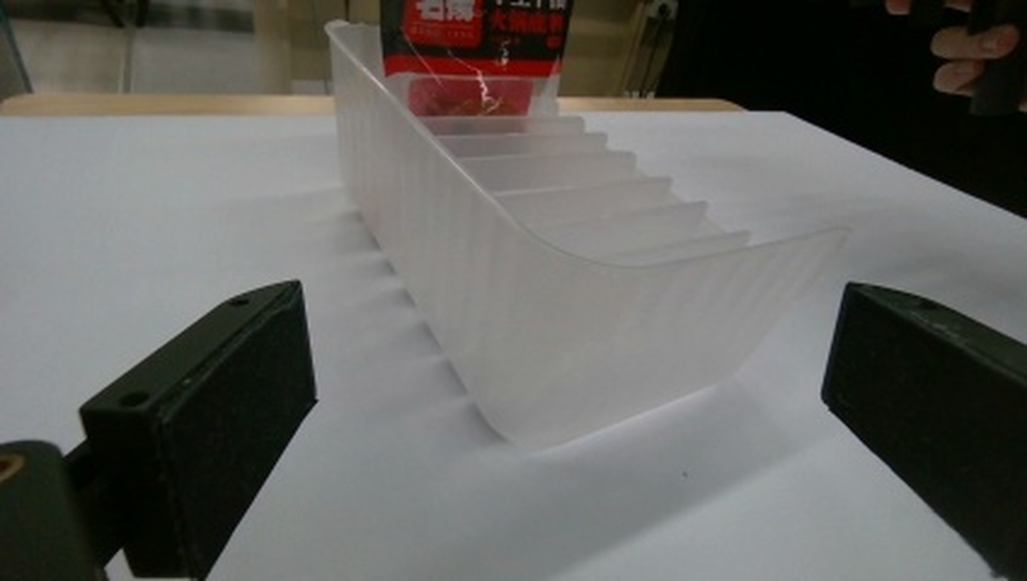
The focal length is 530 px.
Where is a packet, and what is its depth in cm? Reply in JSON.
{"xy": [473, 52], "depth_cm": 26.6}
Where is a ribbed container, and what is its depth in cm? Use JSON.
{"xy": [601, 306], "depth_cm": 14.2}
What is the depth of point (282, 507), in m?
0.161
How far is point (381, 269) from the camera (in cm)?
26.3
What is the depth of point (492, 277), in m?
0.157
